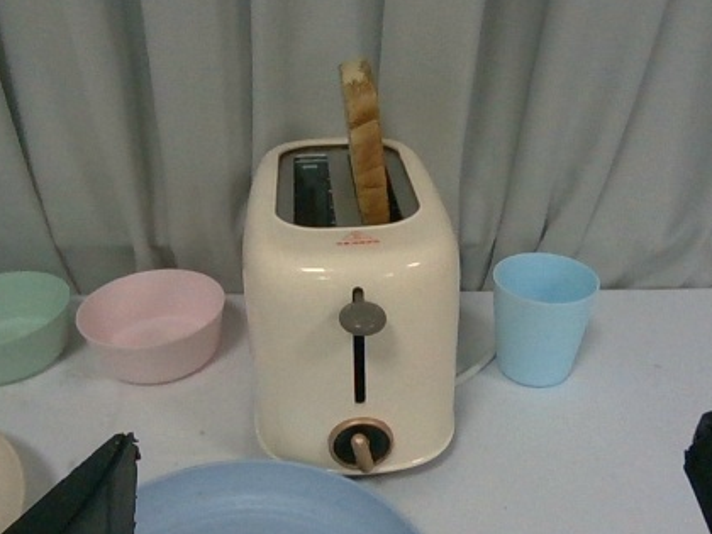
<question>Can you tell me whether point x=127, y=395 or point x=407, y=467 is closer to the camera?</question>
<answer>Point x=407, y=467</answer>
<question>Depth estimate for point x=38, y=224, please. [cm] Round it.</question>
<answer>58 centimetres</answer>
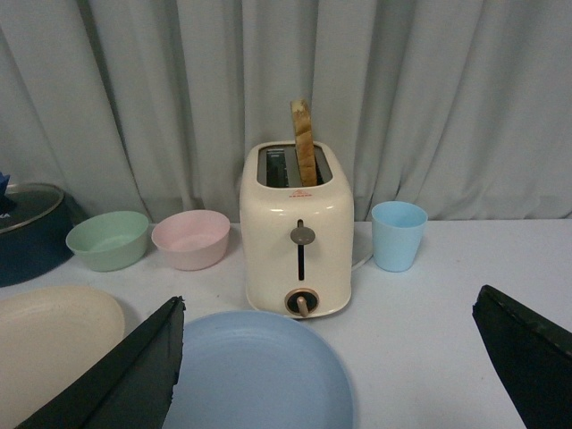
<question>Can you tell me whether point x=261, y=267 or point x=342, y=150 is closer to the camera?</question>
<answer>Point x=261, y=267</answer>
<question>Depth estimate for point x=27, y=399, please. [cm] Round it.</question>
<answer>35 centimetres</answer>
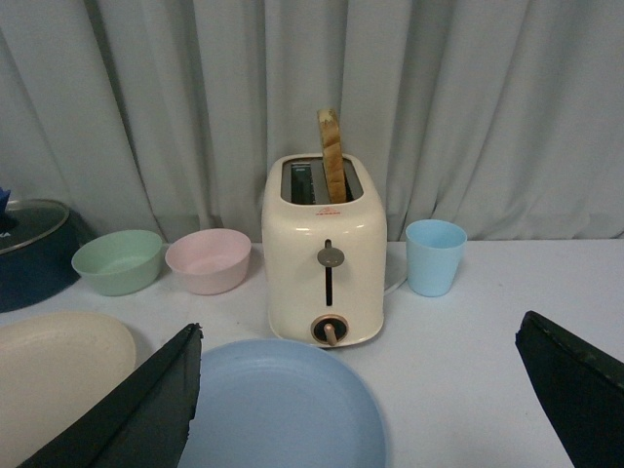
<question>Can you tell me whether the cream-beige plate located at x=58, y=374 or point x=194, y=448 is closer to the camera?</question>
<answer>Point x=194, y=448</answer>
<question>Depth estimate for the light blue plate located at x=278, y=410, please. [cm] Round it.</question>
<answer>36 centimetres</answer>
